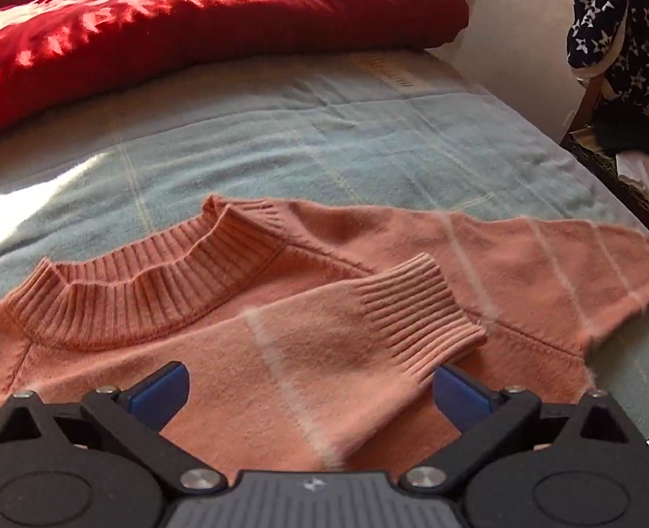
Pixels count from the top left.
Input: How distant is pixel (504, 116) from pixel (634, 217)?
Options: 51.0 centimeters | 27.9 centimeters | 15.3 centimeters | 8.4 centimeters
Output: 27.9 centimeters
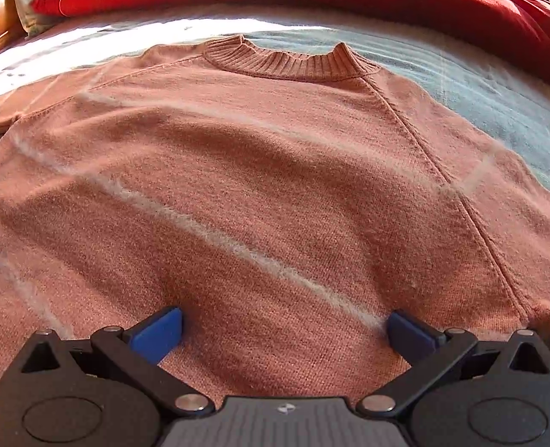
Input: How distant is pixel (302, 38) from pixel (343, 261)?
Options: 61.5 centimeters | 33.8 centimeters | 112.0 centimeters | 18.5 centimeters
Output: 33.8 centimeters
